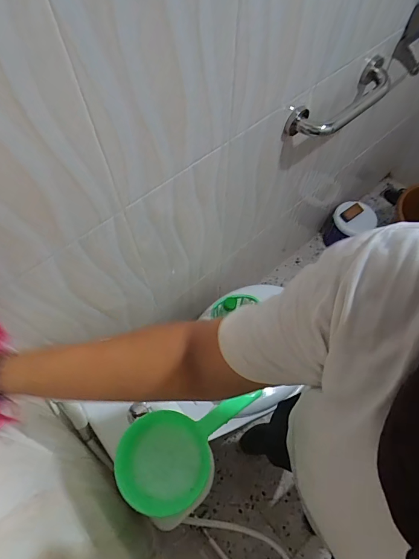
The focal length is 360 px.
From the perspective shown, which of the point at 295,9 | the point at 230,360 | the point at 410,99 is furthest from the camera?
the point at 410,99

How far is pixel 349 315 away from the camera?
0.804 feet

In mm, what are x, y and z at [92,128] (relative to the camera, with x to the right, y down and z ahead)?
(-154, -199, 473)

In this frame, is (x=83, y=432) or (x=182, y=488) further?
(x=83, y=432)

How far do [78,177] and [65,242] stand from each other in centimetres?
12.5

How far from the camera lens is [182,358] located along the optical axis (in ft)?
1.30

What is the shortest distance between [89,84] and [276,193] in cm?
87.0

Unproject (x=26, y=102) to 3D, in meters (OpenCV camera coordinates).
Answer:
(-0.199, -0.192, 0.389)

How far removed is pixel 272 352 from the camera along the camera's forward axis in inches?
12.09

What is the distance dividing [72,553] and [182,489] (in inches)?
9.06

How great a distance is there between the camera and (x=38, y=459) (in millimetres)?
442

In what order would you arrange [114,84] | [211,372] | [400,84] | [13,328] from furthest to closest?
1. [400,84]
2. [13,328]
3. [114,84]
4. [211,372]

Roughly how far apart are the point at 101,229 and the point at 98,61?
26.7 centimetres

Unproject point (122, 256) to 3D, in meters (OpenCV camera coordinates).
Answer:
(-0.179, -0.048, 0.737)

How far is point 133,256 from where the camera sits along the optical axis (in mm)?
778

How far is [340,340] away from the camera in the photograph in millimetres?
253

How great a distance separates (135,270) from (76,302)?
0.488 feet

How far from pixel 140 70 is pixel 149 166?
14.6 cm

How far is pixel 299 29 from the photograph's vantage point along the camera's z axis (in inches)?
33.11

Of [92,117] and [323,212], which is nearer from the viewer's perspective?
[92,117]

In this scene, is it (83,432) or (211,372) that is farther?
(83,432)

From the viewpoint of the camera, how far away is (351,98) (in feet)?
3.00

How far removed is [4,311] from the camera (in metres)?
0.60
